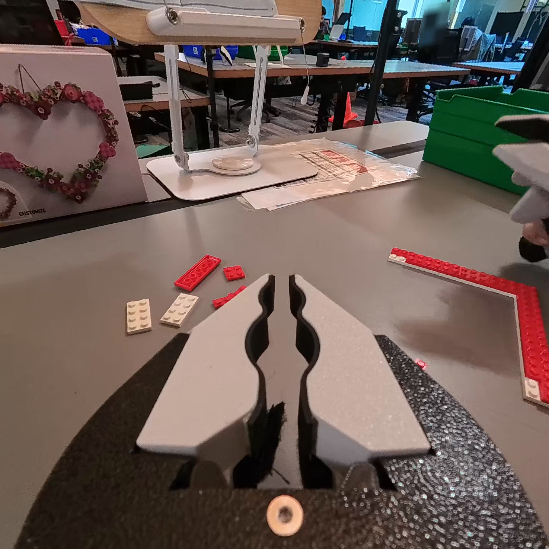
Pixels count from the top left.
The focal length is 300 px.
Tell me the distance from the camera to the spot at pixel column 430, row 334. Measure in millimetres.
223
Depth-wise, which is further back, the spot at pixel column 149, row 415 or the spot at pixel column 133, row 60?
spot at pixel column 133, row 60
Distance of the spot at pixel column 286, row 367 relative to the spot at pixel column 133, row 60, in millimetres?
4090
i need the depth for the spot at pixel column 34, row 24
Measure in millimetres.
2547
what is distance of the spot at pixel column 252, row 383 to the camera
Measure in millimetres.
76
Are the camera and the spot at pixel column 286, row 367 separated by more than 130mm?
yep
